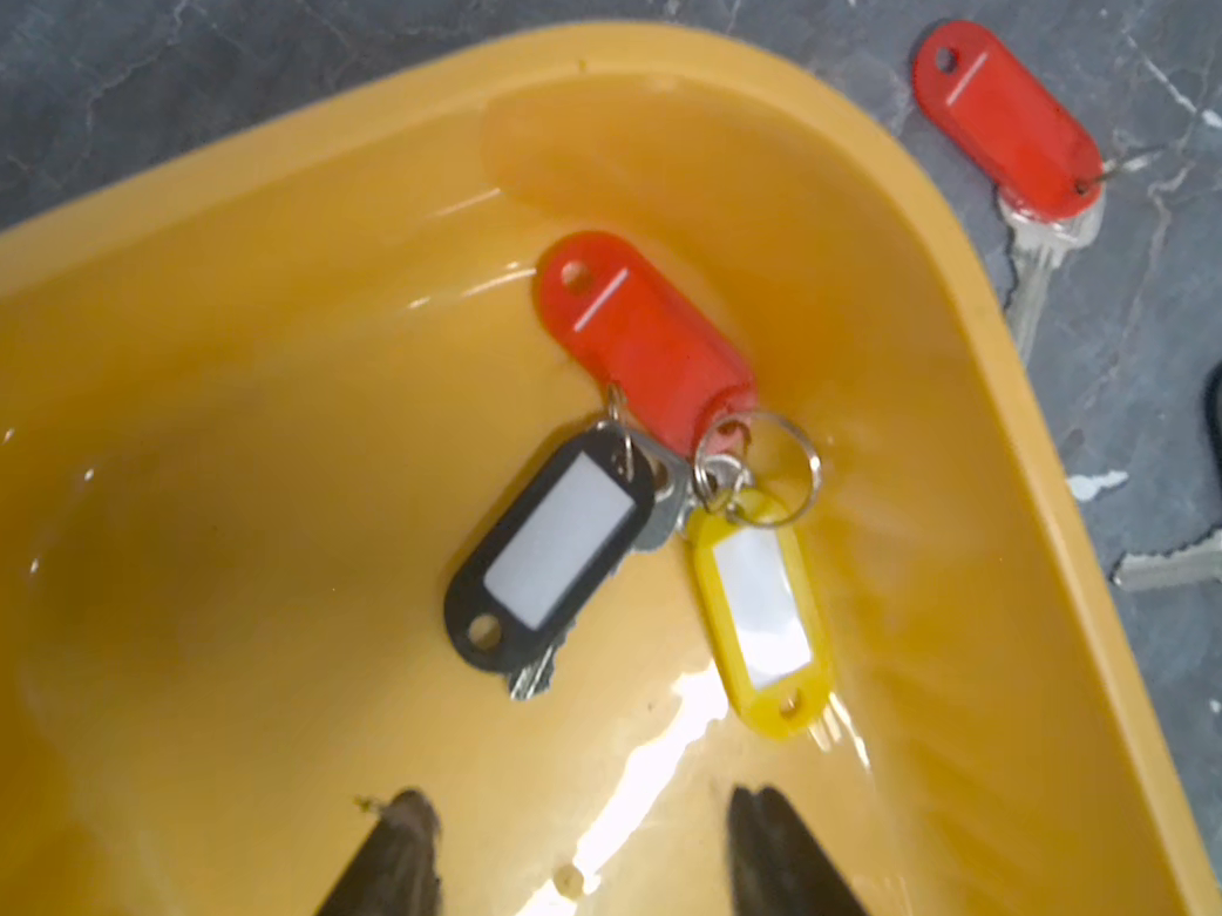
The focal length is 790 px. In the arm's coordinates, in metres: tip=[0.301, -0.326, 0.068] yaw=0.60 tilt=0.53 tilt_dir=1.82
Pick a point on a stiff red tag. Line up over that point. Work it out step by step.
Stiff red tag: pixel (642, 340)
Where the gripper would land: (526, 673)
Gap right in the image ≈ 0.021 m
Gap up in the image ≈ 0.058 m
Image right, in the arm's axes = (cos(yaw), sin(yaw)) = (cos(0.60), sin(0.60)) = (0.825, 0.565)
Image up, in the arm's axes = (-sin(yaw), cos(yaw)) = (-0.565, 0.825)
Move = gap right × image right + gap up × image up = 0.021 × (0.825, 0.565) + 0.058 × (-0.565, 0.825) = (-0.015, 0.060) m
Target = tip + move = (0.301, -0.326) + (-0.015, 0.060) = (0.286, -0.266) m
Length of the move = √((-0.015)² + 0.060²) = 0.062 m
Already lined up (within 0.02 m)? 0.062 ≥ 0.02, so no
